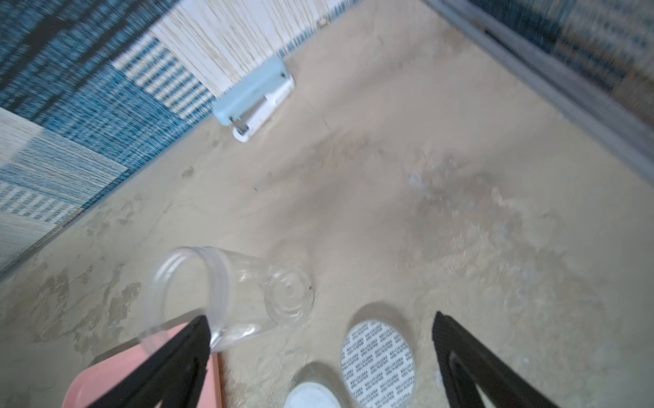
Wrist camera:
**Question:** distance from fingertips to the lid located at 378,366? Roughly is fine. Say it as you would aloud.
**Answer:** four inches

